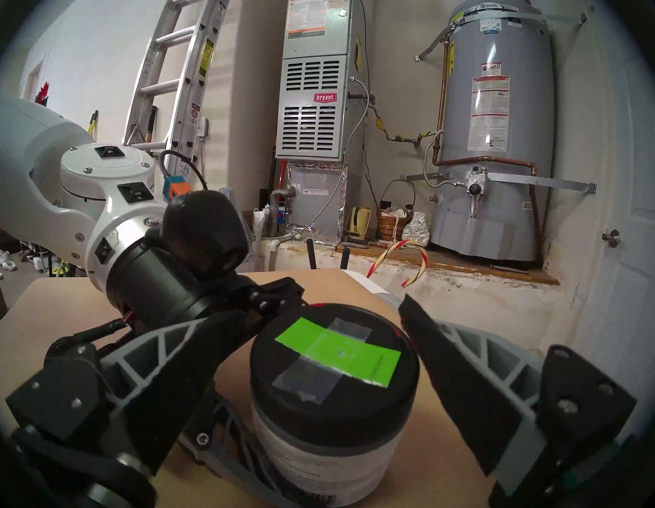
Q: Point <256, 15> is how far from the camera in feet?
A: 4.1 ft
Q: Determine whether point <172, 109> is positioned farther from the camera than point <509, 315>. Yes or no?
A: Yes
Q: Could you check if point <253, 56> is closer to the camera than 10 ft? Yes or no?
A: Yes
